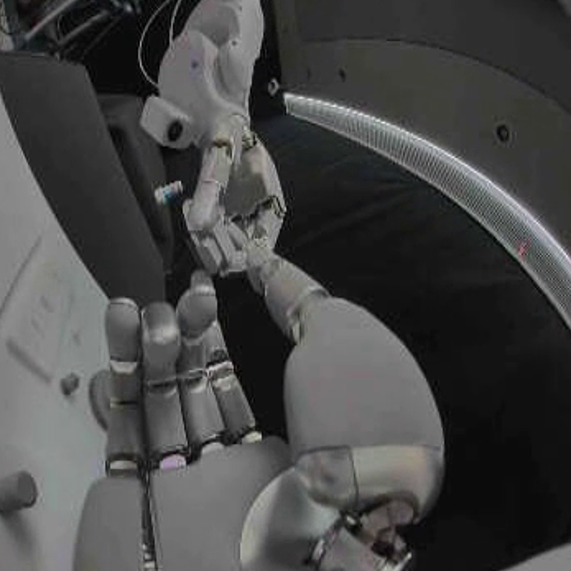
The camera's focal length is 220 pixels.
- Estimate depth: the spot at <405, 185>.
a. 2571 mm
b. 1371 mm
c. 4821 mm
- b
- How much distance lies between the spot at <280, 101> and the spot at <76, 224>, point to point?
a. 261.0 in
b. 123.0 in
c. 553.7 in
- b
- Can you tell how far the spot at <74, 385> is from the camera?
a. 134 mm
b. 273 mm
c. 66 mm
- a
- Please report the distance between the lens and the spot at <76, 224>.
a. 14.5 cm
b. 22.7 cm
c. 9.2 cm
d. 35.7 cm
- b
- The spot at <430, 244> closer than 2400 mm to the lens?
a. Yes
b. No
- a
